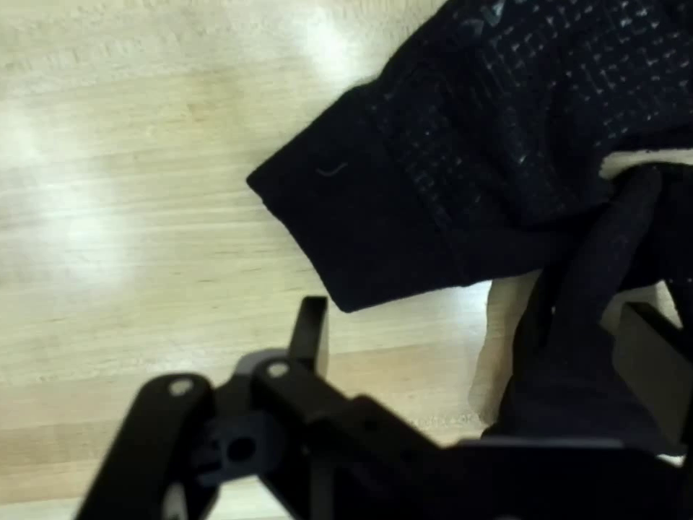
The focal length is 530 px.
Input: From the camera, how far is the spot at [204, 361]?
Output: Around 0.256 metres
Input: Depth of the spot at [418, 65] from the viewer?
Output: Around 0.170 metres
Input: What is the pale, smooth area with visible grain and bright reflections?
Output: A wooden surface.
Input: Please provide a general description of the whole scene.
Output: A black fabric item with a band at one end and a pattern of small, pale marks lies on a light wooden surface. Parts of a black mechanical gripper appear along the lower edge, and bright reflections are visible on the wood.
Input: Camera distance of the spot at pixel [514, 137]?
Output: Around 0.170 metres
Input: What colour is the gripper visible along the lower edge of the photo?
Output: Black.
